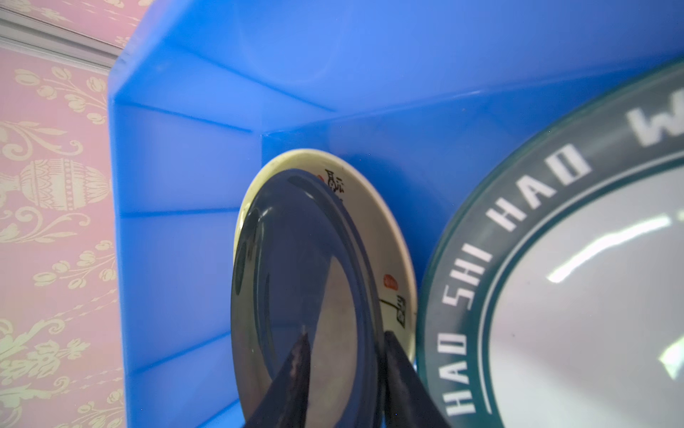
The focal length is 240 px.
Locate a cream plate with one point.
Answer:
(373, 229)

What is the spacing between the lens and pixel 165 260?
0.161 m

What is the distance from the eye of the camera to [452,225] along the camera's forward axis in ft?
0.302

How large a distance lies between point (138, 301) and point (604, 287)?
8.98 inches

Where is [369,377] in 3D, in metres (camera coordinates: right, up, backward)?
(0.009, -0.053, -0.080)

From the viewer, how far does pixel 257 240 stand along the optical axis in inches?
6.50

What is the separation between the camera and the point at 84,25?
355mm

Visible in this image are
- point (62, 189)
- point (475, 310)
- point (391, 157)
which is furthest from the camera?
point (62, 189)

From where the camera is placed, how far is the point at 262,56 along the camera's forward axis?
3.24 inches

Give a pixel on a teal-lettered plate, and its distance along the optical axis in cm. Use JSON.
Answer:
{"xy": [555, 296], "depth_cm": 8.3}

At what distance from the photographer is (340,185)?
13.0cm

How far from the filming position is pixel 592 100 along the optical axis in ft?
0.227

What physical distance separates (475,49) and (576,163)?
44 millimetres

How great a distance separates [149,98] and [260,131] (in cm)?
7.3

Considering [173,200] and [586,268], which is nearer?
[586,268]

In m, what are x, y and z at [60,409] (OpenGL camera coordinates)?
(-0.502, -0.332, -0.425)

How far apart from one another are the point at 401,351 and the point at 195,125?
17.8cm

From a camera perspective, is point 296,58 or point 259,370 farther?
point 259,370

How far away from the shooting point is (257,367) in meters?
0.162
